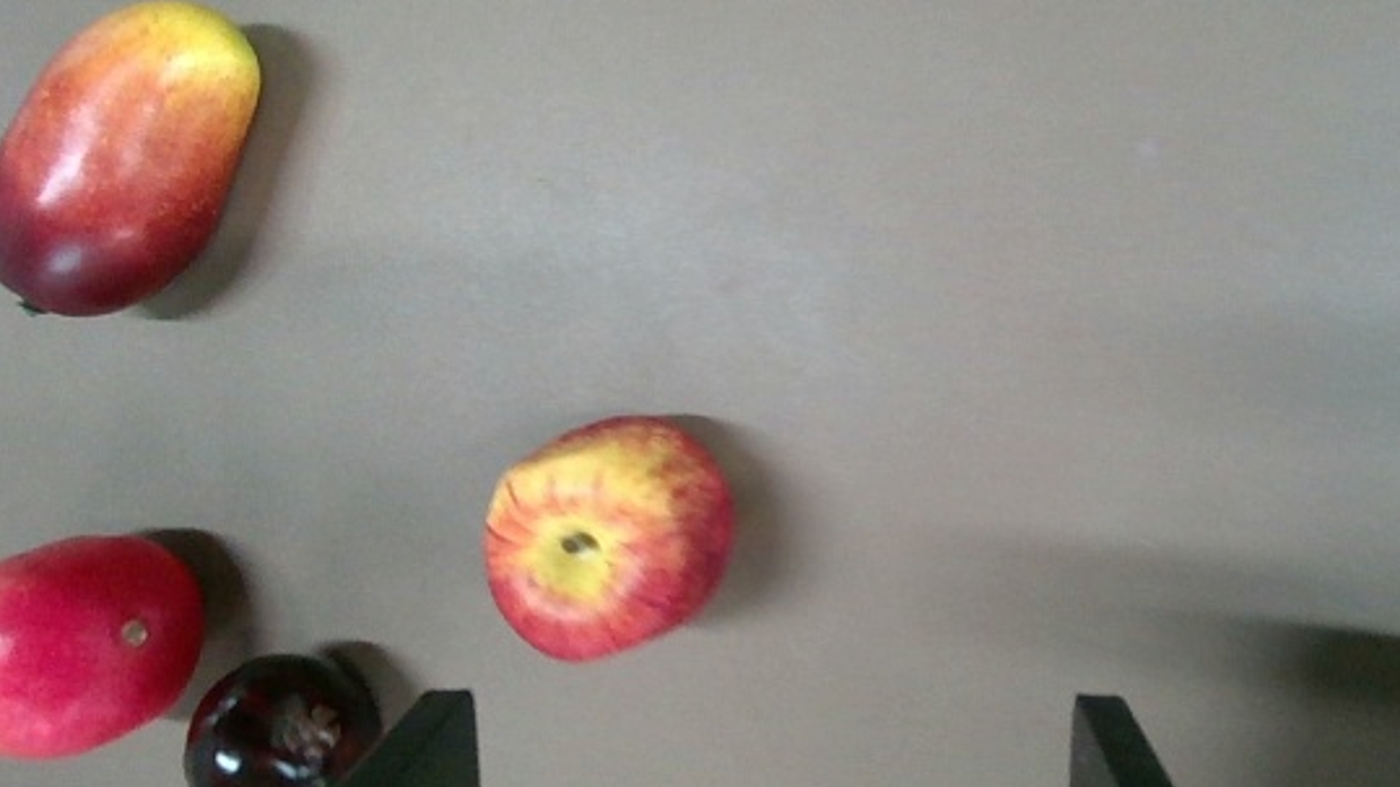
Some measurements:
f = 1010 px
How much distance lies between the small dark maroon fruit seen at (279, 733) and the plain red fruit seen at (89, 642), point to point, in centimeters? 7.1
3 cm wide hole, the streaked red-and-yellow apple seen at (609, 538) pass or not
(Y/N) N
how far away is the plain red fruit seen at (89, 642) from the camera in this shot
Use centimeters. 32.9
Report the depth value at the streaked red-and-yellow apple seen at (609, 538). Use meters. 0.286
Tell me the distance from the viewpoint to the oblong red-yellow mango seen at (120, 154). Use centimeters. 32.4
